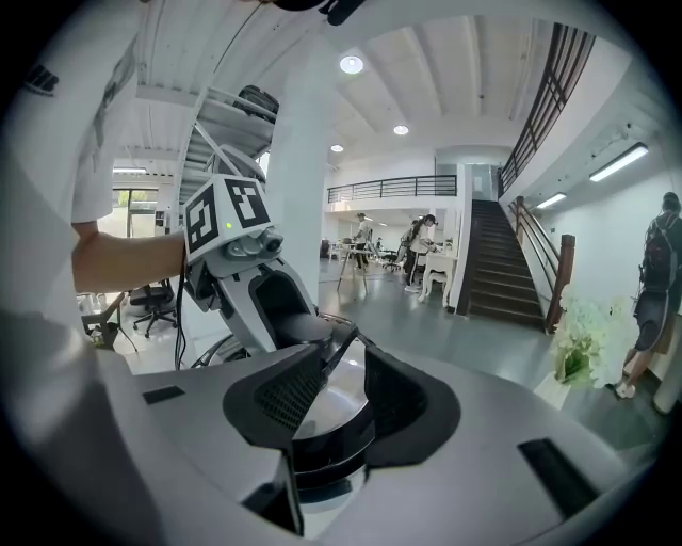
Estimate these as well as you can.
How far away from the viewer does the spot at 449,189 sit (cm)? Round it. 486 cm.
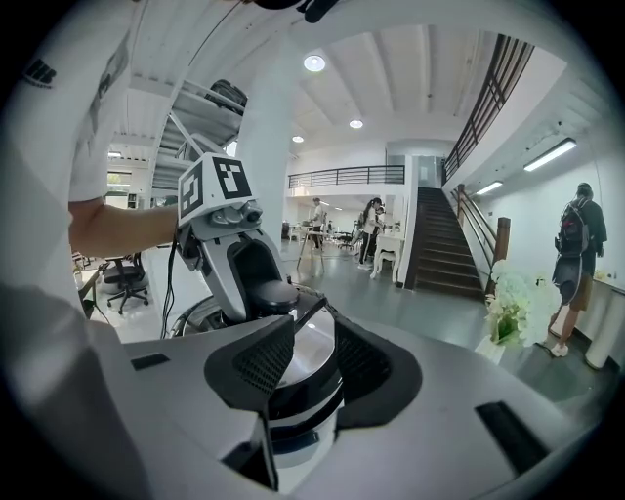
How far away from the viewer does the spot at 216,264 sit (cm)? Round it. 13 cm.
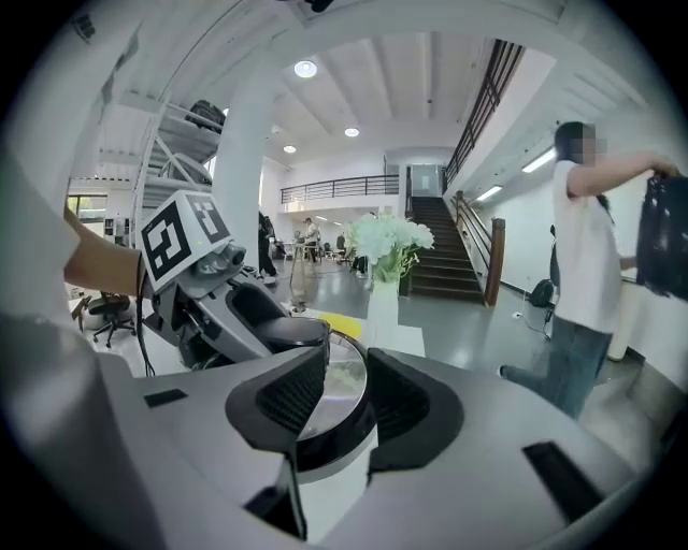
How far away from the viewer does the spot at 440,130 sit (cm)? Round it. 464 cm.
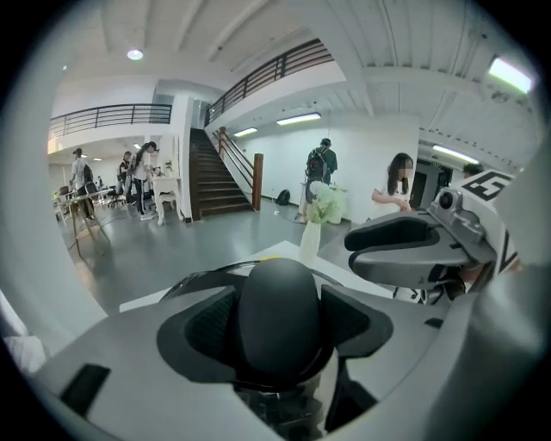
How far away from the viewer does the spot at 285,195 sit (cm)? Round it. 377 cm.
